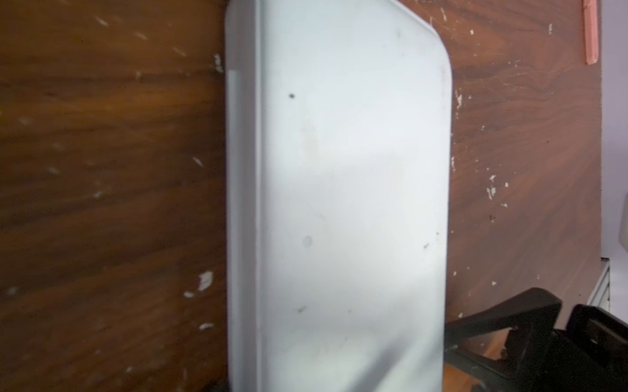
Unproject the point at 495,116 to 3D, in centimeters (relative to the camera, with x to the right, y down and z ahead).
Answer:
(13.8, -5.6, 21.2)

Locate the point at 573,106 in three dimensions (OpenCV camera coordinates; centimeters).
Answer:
(32.3, -10.5, 33.8)

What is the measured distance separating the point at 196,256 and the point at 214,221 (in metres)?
0.011

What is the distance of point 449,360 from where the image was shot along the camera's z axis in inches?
6.41

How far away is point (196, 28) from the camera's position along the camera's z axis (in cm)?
9.5

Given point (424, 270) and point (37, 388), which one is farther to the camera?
point (424, 270)

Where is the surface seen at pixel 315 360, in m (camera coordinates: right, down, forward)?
(0.001, 0.045, 0.083)

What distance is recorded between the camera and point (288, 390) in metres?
0.079

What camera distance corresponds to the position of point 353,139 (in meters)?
0.092

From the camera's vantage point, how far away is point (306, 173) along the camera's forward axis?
8.2cm

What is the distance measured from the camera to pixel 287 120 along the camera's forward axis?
0.079 metres

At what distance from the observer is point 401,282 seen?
0.346 feet

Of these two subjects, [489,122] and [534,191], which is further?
[534,191]

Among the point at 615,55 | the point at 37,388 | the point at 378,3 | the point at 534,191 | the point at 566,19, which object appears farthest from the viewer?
the point at 615,55

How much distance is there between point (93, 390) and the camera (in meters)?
0.080

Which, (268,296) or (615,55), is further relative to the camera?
(615,55)

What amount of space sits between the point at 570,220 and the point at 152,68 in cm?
45.4

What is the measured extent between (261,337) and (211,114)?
6.4 cm

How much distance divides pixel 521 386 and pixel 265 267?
18.1cm

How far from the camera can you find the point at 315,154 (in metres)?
0.084

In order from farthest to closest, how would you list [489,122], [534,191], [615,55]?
[615,55], [534,191], [489,122]

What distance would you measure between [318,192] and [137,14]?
6.5 cm

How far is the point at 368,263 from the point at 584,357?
146 millimetres
